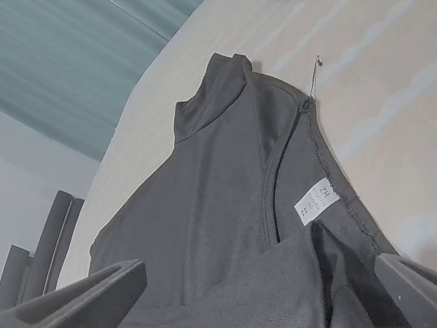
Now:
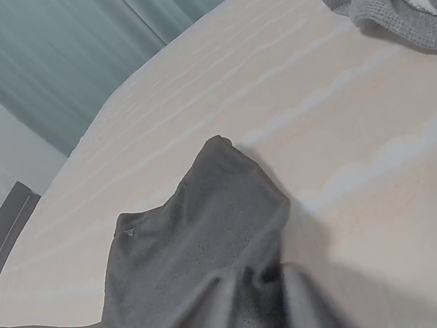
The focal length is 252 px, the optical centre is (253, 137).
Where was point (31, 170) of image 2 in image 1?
[69, 178]
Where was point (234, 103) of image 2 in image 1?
[222, 47]
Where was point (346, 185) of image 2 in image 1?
[259, 51]
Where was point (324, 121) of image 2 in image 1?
[255, 37]
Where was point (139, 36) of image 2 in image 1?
[145, 37]
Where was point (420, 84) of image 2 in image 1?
[285, 11]
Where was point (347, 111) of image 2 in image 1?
[262, 30]
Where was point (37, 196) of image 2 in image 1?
[79, 197]
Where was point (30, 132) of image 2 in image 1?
[61, 146]
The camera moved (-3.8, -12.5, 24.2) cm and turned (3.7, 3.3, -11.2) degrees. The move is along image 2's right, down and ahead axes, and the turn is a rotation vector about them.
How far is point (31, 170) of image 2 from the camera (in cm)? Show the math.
Same point in image 1: (69, 178)
Lens distortion: too large to triangulate
Depth by eye ~ 175.9 cm
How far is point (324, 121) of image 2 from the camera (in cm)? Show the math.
Same point in image 1: (255, 37)
Lens distortion: small
With the camera's turn undone = (255, 37) rotated by (-3.7, -3.3, 11.2) degrees = (258, 56)
Shift in x = 258 - 324 = -66 px
Pixels from centre = 258 - 253 = 5 px
Depth = (focal length * move right - pixels from centre * move ahead) / shift = (252 * (-3.8) - 5 * 24.2) / (-66) = (-957.6 - 121) / (-66) = -1078.6 / (-66) = 16.3 cm
